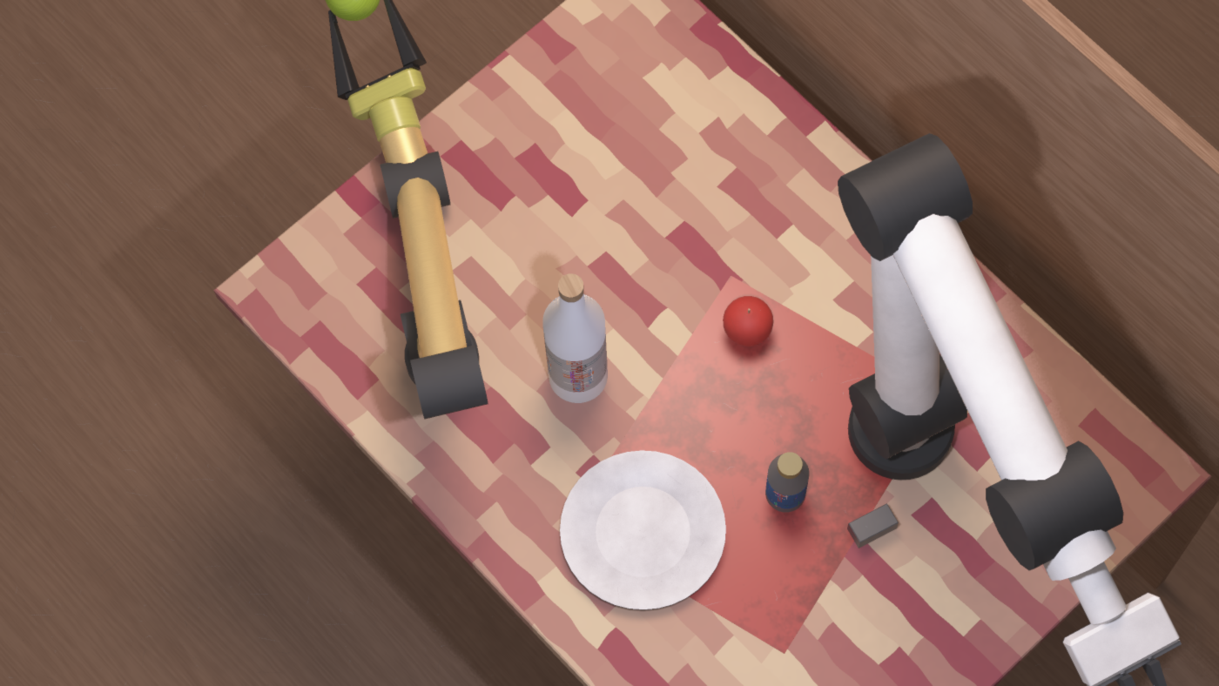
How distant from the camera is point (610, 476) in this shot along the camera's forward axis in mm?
3215

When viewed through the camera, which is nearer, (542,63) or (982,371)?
(982,371)

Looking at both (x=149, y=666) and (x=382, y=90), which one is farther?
(x=149, y=666)

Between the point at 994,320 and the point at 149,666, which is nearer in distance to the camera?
the point at 994,320

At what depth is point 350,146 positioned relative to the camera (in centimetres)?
409.4

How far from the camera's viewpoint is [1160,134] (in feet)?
9.248

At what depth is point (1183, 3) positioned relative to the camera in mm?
4162

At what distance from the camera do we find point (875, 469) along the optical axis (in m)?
3.206

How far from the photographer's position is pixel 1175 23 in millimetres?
4148

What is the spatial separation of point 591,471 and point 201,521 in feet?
2.928

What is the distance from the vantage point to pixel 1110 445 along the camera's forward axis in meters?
3.231

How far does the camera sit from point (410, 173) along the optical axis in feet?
10.829

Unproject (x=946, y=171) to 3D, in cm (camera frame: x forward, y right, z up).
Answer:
(271.8, 35.8, 18.3)

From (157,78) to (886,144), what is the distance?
1.320m

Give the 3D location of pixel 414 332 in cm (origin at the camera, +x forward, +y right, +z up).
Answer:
(316.2, -24.2, 1.3)

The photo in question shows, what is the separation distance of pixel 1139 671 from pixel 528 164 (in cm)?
120.3

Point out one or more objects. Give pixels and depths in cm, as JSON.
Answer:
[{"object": "bottle", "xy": [575, 343], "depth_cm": 308.2}, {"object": "plate", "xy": [643, 529], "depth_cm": 319.7}]

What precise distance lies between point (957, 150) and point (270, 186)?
1267mm
